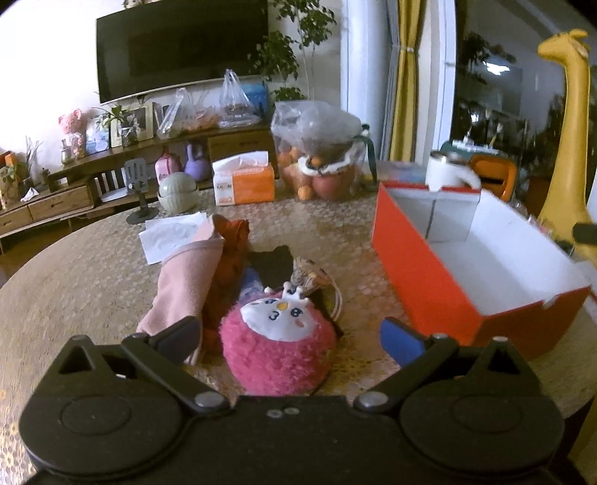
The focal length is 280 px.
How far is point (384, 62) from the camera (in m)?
1.359
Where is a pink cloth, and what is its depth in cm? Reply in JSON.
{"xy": [187, 271], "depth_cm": 26.1}
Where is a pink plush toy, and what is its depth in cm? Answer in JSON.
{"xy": [278, 344], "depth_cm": 19.9}
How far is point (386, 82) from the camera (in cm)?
144.1
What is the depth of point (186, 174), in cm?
54.6
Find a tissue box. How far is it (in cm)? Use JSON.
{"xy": [243, 179], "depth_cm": 54.9}
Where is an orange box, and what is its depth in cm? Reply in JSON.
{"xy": [471, 271], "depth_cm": 37.0}
